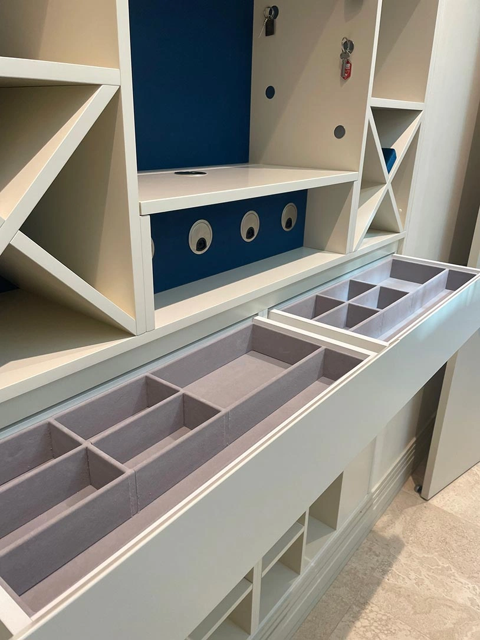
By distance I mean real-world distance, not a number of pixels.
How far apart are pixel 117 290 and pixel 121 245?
88mm

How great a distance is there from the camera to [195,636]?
144 cm

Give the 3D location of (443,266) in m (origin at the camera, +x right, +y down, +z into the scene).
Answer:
(0.67, -0.18, 1.65)

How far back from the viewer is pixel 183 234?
122 cm

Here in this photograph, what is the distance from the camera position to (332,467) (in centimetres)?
100

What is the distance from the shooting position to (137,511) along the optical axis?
77 centimetres

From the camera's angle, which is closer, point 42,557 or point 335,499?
point 42,557

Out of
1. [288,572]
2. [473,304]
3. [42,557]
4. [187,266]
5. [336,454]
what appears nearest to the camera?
[42,557]

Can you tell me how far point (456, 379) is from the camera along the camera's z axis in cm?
226

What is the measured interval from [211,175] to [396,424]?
5.42 ft

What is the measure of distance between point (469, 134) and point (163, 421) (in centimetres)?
200

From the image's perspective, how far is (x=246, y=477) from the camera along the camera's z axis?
0.75 metres

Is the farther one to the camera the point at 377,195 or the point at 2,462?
the point at 377,195

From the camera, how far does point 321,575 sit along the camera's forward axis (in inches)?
79.4

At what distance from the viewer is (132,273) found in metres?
0.86

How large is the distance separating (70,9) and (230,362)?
0.76 m

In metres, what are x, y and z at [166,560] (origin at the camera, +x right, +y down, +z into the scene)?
(-0.09, 0.30, 0.63)

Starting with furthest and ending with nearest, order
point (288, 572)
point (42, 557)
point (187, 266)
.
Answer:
point (288, 572) → point (187, 266) → point (42, 557)

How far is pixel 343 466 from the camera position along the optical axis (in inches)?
40.8

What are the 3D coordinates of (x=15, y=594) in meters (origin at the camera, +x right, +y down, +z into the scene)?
(-0.24, 0.30, 0.54)

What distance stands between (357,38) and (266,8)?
28 centimetres

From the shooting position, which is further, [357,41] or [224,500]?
[357,41]

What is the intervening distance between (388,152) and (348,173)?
0.38 m
